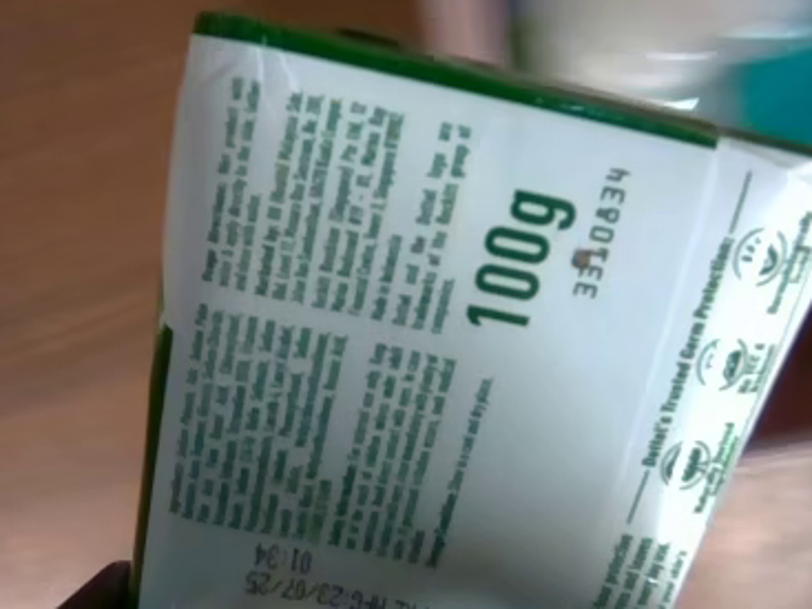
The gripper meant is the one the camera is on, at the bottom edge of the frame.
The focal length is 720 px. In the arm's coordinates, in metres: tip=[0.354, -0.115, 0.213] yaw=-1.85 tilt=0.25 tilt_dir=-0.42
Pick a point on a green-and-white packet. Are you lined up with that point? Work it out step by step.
Green-and-white packet: pixel (498, 264)
Going straight down, the gripper lands at: (358, 599)
Offset right in the image ≈ 0.011 m
Offset up in the image ≈ 0.047 m
Image right, in the arm's axes = (cos(yaw), sin(yaw)) = (cos(-1.85), sin(-1.85)) = (-0.276, -0.961)
Image up, in the arm's axes = (-sin(yaw), cos(yaw)) = (0.961, -0.276)
Move = offset right · image right + offset up · image up = 0.011 · (-0.276, -0.961) + 0.047 · (0.961, -0.276) = (0.042, -0.024) m
New position = tip + move = (0.354, -0.115) + (0.042, -0.024) = (0.396, -0.139) m
Length of the move = √(0.042² + (-0.024)²) = 0.048 m
Lined up (within 0.02 m)? 0.048 ≥ 0.02, so no
